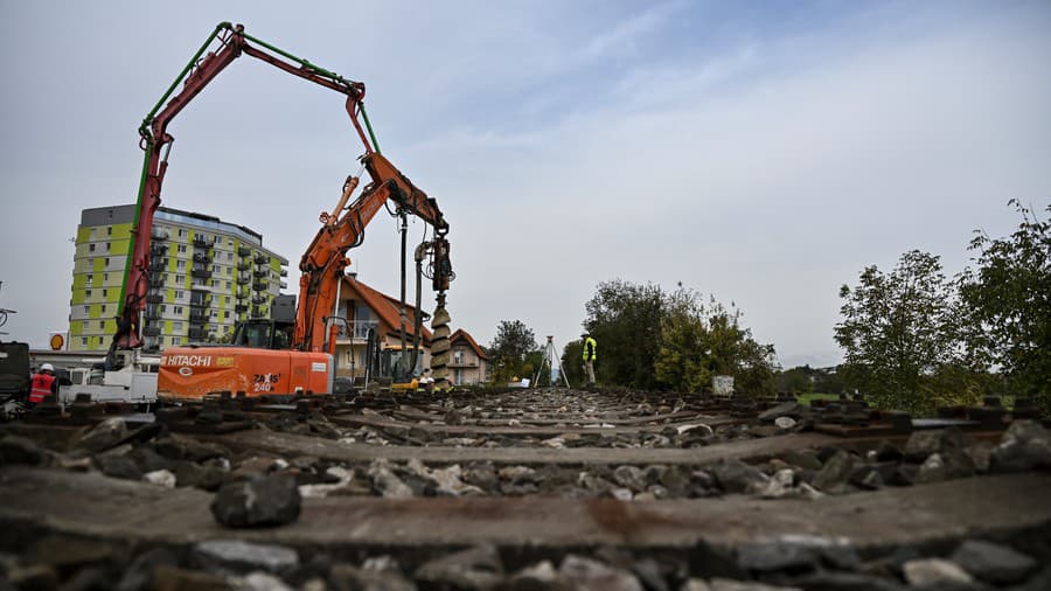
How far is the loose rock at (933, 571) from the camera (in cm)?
138.9
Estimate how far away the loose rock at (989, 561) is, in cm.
139.0
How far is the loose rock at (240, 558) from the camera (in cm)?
150.5
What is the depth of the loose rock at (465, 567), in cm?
142.8
